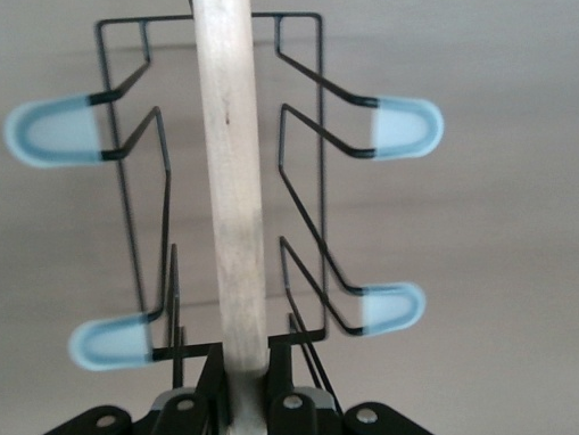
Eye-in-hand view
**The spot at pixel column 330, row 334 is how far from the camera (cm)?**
Approx. 46.3 cm.

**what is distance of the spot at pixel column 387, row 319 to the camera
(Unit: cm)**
Approx. 16.0 cm.

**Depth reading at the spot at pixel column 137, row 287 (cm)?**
Approx. 41.3 cm.

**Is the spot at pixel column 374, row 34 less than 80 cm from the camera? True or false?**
True.

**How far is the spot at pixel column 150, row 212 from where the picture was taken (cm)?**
Approx. 39.3 cm.

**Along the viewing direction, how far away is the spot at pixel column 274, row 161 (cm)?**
Approx. 39.3 cm.

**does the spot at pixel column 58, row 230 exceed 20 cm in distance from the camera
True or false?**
True.

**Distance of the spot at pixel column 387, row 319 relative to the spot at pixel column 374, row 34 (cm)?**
Approx. 28.3 cm.

